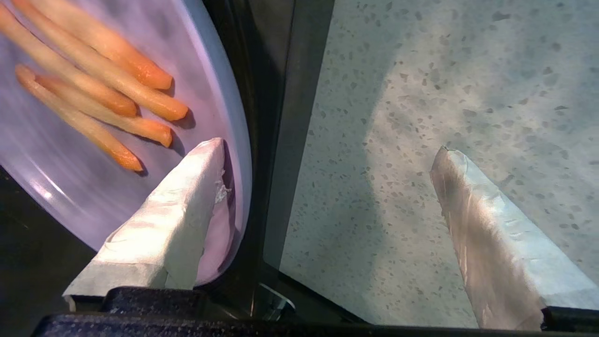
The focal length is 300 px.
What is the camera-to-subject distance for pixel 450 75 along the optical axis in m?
0.13

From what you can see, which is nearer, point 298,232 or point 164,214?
point 164,214

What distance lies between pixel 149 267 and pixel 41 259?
10.08 inches

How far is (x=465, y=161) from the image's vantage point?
10.6 centimetres

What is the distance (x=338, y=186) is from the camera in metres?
0.19

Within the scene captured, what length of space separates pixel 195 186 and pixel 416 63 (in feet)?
0.35

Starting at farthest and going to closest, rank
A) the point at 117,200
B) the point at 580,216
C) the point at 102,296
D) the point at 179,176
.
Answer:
the point at 117,200
the point at 580,216
the point at 179,176
the point at 102,296

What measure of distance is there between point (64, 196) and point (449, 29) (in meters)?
0.23

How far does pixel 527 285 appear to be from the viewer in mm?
70

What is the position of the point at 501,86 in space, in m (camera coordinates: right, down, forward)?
(0.083, -0.034, 0.125)

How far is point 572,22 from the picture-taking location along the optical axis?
10.3 cm

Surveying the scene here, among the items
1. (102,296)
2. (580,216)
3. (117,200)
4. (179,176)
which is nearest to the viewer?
(102,296)

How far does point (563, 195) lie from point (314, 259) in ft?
0.54

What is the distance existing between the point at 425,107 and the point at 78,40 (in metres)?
0.16

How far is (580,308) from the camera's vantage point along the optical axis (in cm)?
6.5

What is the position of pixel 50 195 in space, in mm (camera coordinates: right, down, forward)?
(-157, 17, 188)

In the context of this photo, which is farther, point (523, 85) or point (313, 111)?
point (313, 111)

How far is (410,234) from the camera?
184mm

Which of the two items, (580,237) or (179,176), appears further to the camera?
(580,237)

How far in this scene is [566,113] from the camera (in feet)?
0.39

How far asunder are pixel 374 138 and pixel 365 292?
5.17 inches

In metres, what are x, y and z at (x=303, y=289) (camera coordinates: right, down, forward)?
(0.002, 0.105, 0.265)

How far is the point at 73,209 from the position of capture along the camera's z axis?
189 mm
